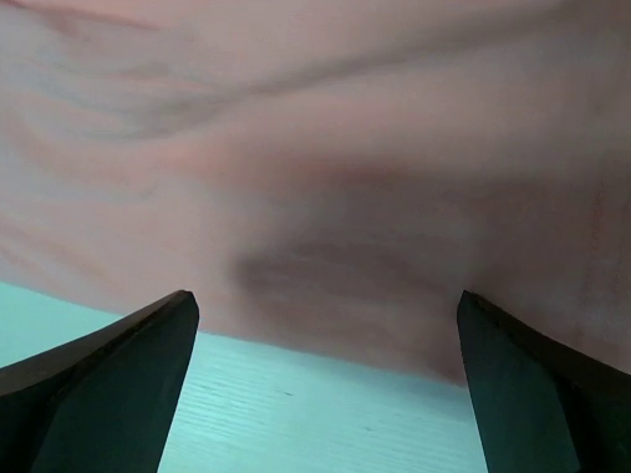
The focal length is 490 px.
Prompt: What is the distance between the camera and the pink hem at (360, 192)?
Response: approx. 14.8 cm

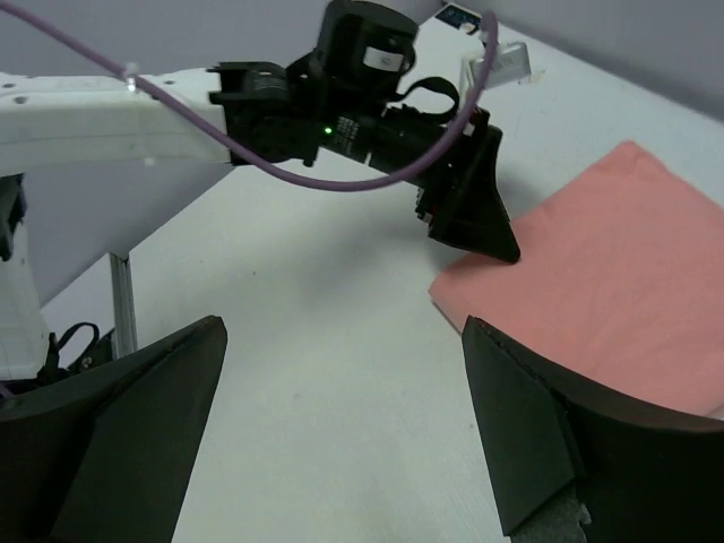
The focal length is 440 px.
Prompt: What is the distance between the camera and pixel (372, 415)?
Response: approx. 41.8 cm

